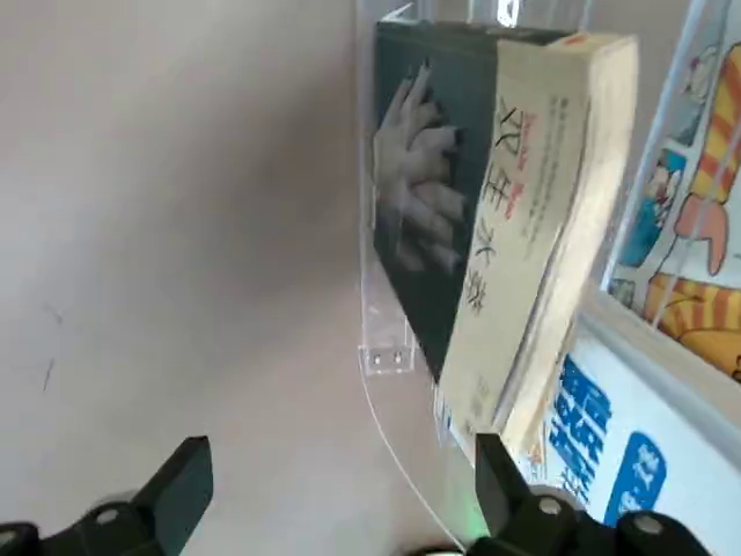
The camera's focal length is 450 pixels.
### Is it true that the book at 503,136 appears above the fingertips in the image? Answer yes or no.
Yes

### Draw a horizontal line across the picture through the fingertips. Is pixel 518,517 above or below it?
Below

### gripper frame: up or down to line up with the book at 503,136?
Up

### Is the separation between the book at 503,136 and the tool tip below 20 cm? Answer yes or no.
Yes

